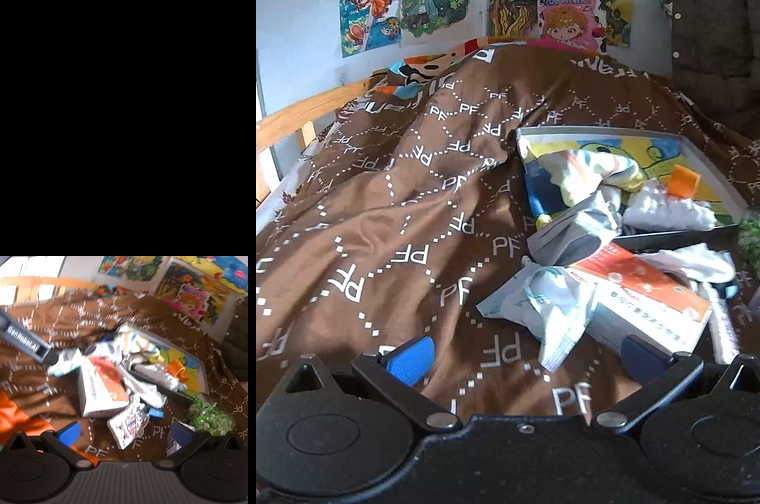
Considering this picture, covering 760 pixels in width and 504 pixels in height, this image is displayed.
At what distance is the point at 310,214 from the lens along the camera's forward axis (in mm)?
211

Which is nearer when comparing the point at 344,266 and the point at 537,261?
the point at 344,266

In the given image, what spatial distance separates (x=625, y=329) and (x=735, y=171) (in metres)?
0.51

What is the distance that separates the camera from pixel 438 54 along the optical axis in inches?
31.98

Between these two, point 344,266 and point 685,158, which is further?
point 685,158

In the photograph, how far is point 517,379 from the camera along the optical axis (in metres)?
0.20

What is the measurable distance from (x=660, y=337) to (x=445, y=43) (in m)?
1.10

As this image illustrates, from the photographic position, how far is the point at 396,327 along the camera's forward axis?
20.3cm

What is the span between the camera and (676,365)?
7.9 centimetres

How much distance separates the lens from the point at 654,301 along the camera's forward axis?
220 millimetres

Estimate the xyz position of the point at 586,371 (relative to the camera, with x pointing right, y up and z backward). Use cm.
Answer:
(6.2, -9.5, -21.1)

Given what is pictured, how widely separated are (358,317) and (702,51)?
0.99 m

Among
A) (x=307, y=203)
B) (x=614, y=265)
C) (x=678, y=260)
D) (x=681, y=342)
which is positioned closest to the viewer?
(x=681, y=342)

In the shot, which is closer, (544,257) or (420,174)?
(544,257)

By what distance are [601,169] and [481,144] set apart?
0.586 feet

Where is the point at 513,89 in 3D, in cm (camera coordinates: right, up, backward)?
(0.6, 31.8, -50.5)

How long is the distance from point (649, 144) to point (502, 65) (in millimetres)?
359

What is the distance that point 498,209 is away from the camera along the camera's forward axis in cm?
33.7

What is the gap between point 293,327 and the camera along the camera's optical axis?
0.477 feet

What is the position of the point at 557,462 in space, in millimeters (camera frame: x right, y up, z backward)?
(9, -41, -45)

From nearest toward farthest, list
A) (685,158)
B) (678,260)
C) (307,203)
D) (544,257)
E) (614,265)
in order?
(678,260), (614,265), (544,257), (307,203), (685,158)

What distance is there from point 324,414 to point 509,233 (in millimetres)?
273

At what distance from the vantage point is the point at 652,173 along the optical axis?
451mm
